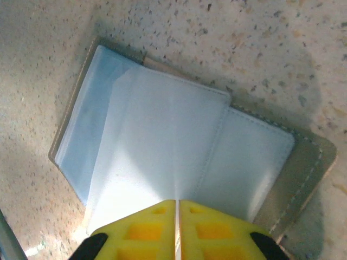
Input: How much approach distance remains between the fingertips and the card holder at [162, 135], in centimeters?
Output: About 2.3 cm.
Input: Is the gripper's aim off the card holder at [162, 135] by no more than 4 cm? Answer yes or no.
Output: Yes.
